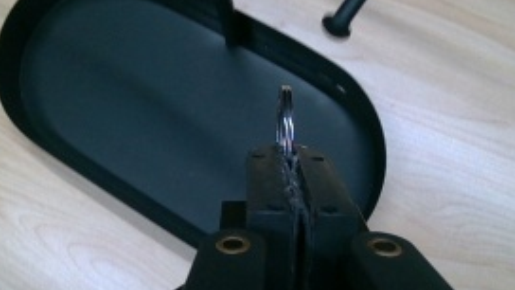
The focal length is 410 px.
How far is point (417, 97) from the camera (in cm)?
29.9
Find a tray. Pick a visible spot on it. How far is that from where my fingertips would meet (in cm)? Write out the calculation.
Where the fingertips would meet: pixel (283, 190), depth ≈ 11.2 cm
Tray: pixel (86, 82), depth ≈ 32.0 cm
Forward = object depth − fingertip depth = 32.0 − 11.2 = 20.8 cm
Right of the fingertips ≈ -13.7 cm
Down from the fingertips ≈ -7.2 cm
Straight-line distance = √(forward² + right² + down²) = √(20.8² + (-13.7)² + (-7.2)²) = 25.9 cm
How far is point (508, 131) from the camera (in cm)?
28.9
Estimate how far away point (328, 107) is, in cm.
29.9
